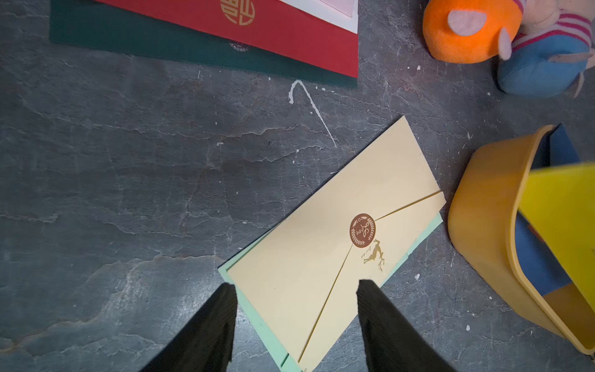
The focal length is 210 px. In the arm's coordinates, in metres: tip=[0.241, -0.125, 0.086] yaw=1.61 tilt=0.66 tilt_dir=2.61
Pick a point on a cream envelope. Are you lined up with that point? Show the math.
Cream envelope: at (322, 242)
Spot straight below the gripper: (260, 253)
Gap right in the image ≈ 0.056 m
Gap up in the image ≈ 0.004 m
Image right, in the arm's axes = (cos(yaw), sin(yaw)) = (cos(1.61), sin(1.61)) = (-0.039, 0.999)
Image up, in the arm's axes = (-sin(yaw), cos(yaw)) = (-0.999, -0.039)
Move = gap right × image right + gap up × image up = 0.056 × (-0.039, 0.999) + 0.004 × (-0.999, -0.039) = (-0.006, 0.056) m
Goal = tip + move = (0.241, -0.125) + (-0.006, 0.056) = (0.235, -0.069) m
Distance to move = √((-0.006)² + 0.056²) = 0.056 m
Lined up (within 0.02 m)? 0.056 ≥ 0.02, so no
